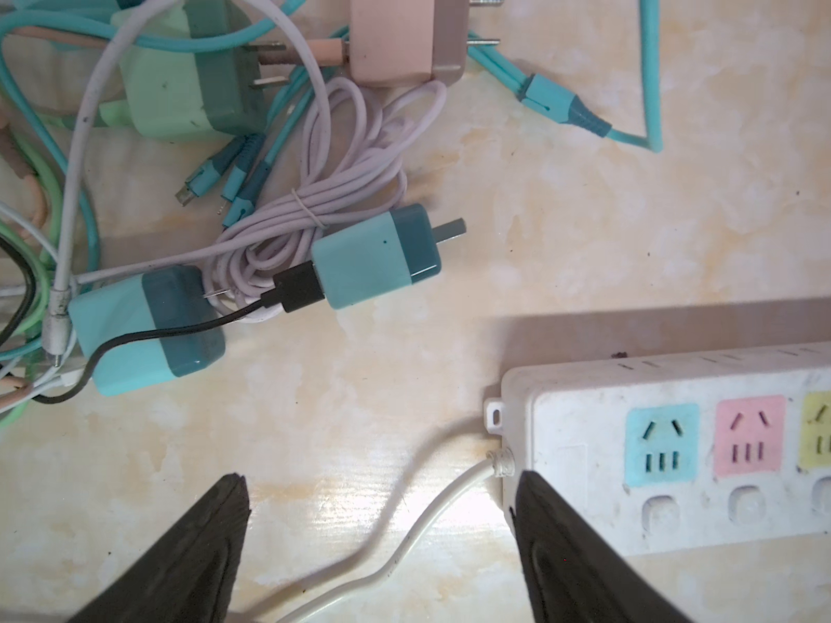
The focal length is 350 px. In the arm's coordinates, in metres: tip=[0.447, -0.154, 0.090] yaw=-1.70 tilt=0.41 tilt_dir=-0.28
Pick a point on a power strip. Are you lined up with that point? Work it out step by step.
Power strip: at (682, 486)
Going straight down, the gripper lands at: (364, 396)
Offset right in the picture ≈ 0.142 m
Offset up in the picture ≈ -0.034 m
Picture right, in the arm's axes = (cos(yaw), sin(yaw)) = (cos(-1.70), sin(-1.70)) = (-0.129, -0.992)
Picture up, in the arm's axes = (-sin(yaw), cos(yaw)) = (0.992, -0.129)
Move = offset right · picture right + offset up · picture up = 0.142 · (-0.129, -0.992) + (-0.034) · (0.992, -0.129) = (-0.052, -0.136) m
New position = tip + move = (0.447, -0.154) + (-0.052, -0.136) = (0.395, -0.290) m
Length of the move = √((-0.052)² + (-0.136)²) = 0.146 m
Lined up (within 0.02 m)? 0.146 ≥ 0.02, so no
